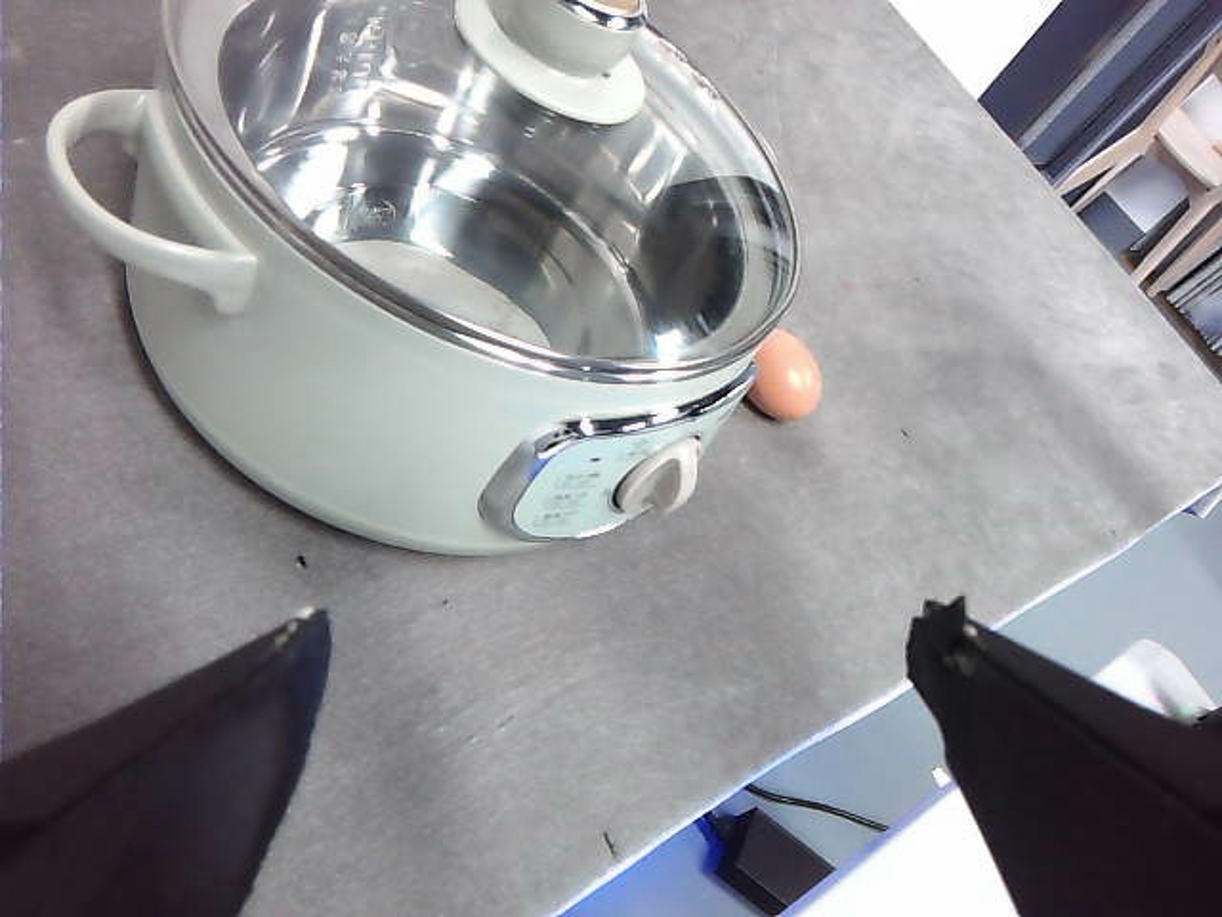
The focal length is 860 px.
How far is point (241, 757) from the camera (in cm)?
10.5
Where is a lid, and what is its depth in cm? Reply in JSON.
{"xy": [499, 172], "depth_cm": 40.4}
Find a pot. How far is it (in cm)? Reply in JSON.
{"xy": [384, 383], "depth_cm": 26.2}
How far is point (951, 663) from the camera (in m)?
0.119
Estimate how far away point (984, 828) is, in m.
0.114
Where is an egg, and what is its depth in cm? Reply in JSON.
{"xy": [783, 375], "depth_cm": 50.2}
